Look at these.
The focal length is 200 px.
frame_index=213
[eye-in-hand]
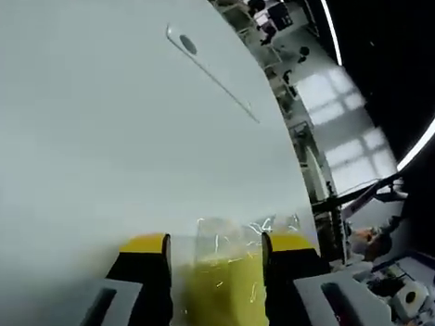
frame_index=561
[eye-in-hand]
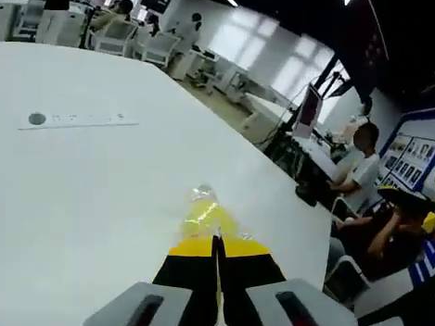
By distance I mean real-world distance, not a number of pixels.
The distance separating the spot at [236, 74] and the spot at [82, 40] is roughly 367.2 cm.
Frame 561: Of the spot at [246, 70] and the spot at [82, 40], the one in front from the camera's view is the spot at [82, 40].
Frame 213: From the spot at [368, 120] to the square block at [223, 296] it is 549.3 cm.
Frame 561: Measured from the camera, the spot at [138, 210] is 27.3 cm away.
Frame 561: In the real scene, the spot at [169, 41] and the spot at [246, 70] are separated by 266.2 cm, point to point.
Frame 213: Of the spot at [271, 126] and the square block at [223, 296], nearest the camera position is the square block at [223, 296].
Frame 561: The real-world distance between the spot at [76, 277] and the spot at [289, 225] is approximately 45.4 cm.
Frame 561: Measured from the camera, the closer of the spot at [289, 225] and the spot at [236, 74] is the spot at [289, 225].
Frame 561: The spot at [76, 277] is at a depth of 14.5 cm.
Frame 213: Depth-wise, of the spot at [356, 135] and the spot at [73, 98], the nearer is the spot at [73, 98].
